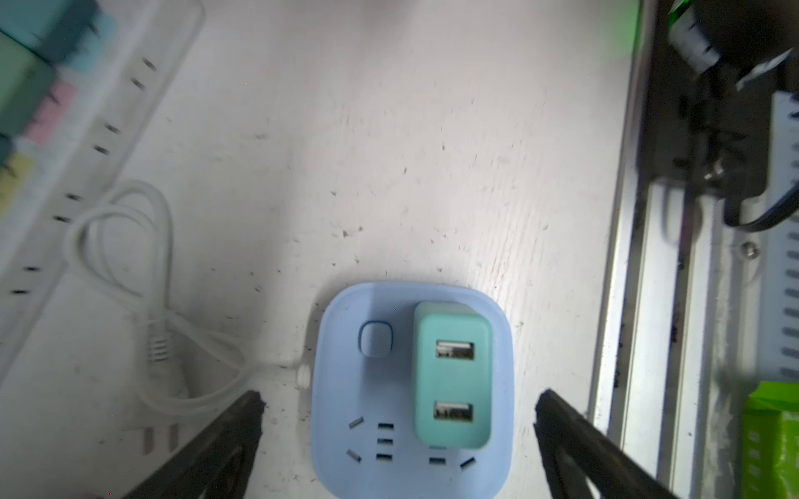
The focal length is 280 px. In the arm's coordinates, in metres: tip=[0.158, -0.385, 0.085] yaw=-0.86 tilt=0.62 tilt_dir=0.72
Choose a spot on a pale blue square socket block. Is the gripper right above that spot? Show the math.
Pale blue square socket block: pixel (346, 398)
Going straight down, the gripper lands at: (396, 371)
Offset right in the image ≈ -0.024 m
Offset up in the image ≈ -0.012 m
Image right, in the arm's axes = (cos(yaw), sin(yaw)) = (cos(-0.86), sin(-0.86)) = (0.652, -0.758)
Image up, in the arm's axes = (-sin(yaw), cos(yaw)) = (0.758, 0.652)
Move = offset right · image right + offset up · image up = -0.024 · (0.652, -0.758) + (-0.012) · (0.758, 0.652) = (-0.025, 0.010) m
Target = tip + move = (0.158, -0.385) + (-0.025, 0.010) = (0.133, -0.375) m
Distance to move = √((-0.025)² + 0.010²) = 0.027 m
Lined up (within 0.02 m)? 0.027 ≥ 0.02, so no
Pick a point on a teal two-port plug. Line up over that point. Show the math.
Teal two-port plug: pixel (452, 375)
Going straight down, the gripper lands at: (396, 371)
Offset right in the image ≈ 0.018 m
Offset up in the image ≈ 0.009 m
Image right, in the arm's axes = (cos(yaw), sin(yaw)) = (cos(-0.86), sin(-0.86)) = (0.652, -0.758)
Image up, in the arm's axes = (-sin(yaw), cos(yaw)) = (0.758, 0.652)
Move = offset right · image right + offset up · image up = 0.018 · (0.652, -0.758) + 0.009 · (0.758, 0.652) = (0.019, -0.008) m
Target = tip + move = (0.158, -0.385) + (0.019, -0.008) = (0.177, -0.393) m
Distance to move = √(0.019² + (-0.008)²) = 0.021 m
Lined up before moving (within 0.02 m)? 0.021 ≥ 0.02, so no
